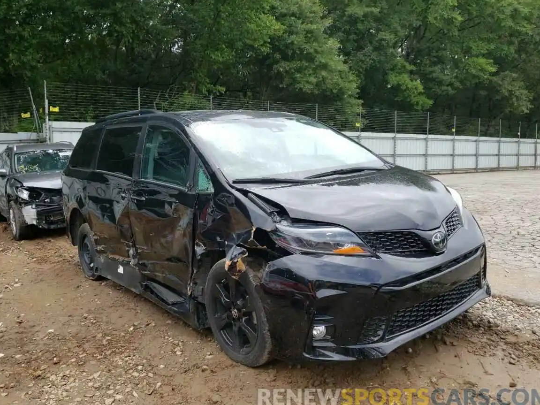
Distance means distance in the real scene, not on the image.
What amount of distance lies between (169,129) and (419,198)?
2.08 metres

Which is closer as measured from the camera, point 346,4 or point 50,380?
point 50,380

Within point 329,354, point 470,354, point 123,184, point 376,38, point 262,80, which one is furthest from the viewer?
point 376,38

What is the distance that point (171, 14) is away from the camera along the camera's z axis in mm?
20841

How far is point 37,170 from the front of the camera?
343 inches

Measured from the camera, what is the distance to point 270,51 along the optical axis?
2376cm

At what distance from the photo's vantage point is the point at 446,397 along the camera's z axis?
282 centimetres

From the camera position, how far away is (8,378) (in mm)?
3325

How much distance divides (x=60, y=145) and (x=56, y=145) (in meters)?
0.09

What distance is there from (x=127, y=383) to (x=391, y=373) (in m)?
1.72

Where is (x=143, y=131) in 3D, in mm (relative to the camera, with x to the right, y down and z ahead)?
(-1143, -643, 4305)

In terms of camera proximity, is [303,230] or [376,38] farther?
[376,38]

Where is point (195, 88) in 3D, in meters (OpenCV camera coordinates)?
(-3.37, -5.18, 21.71)

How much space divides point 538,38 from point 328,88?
23670mm

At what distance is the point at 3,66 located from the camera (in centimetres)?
1678

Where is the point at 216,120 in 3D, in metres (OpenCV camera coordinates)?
(-0.46, -0.69, 4.04)

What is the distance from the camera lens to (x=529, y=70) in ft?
126

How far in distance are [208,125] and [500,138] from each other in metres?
30.3

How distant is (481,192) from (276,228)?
13132 millimetres

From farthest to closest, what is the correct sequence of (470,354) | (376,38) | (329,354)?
(376,38) → (470,354) → (329,354)

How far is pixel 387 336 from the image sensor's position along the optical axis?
2.83 meters

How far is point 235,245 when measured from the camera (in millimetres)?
3097

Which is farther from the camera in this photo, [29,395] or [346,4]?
[346,4]
